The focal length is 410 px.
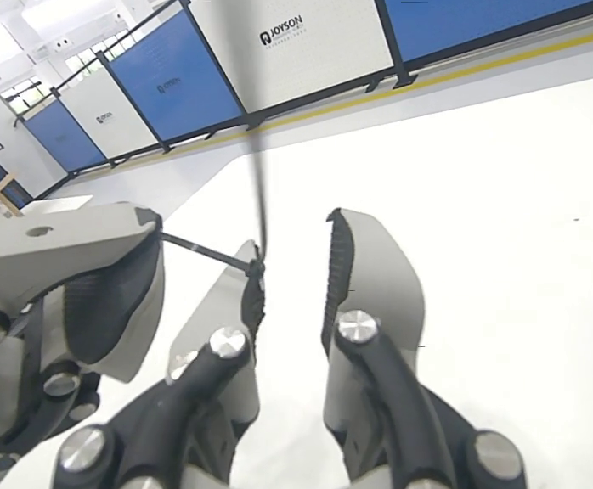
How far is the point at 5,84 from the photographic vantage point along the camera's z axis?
17.688 ft

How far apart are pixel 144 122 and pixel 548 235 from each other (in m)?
3.90

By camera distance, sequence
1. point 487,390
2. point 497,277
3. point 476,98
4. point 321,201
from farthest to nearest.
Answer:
point 476,98 > point 321,201 > point 497,277 > point 487,390

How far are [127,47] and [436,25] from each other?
239.3 centimetres

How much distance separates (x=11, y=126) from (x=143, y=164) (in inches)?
78.79

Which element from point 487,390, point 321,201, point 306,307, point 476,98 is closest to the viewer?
point 487,390

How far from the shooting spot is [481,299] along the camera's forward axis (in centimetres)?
24.6

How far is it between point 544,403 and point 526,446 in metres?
0.02

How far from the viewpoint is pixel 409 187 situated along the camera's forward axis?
374 millimetres

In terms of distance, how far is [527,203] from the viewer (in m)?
0.29

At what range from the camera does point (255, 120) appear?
279.9 centimetres

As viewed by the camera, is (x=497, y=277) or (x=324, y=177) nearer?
(x=497, y=277)

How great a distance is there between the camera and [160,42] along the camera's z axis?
9.633 ft

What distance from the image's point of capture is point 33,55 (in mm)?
5519

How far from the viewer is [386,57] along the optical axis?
7.608 ft

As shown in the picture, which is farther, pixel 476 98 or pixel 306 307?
pixel 476 98

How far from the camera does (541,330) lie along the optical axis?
0.21 metres

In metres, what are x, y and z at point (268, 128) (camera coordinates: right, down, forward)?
(-0.185, -0.832, 2.776)

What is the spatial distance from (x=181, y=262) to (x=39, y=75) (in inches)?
263.29

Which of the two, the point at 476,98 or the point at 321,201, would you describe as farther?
the point at 476,98

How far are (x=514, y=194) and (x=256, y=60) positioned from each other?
275.5 cm

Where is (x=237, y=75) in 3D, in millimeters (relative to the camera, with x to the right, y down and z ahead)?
(-420, -1258, 2865)

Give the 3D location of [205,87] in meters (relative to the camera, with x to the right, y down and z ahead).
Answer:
(-0.703, -1.239, 3.048)
